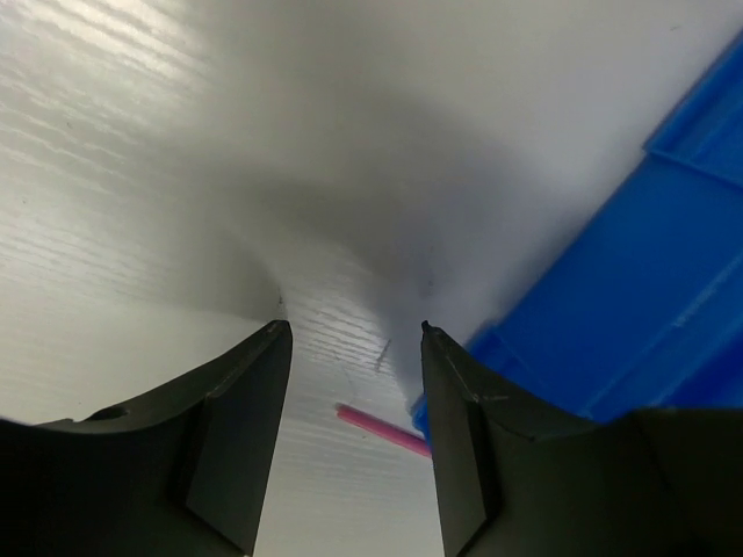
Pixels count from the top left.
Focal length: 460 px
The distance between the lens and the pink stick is 18.3 centimeters.
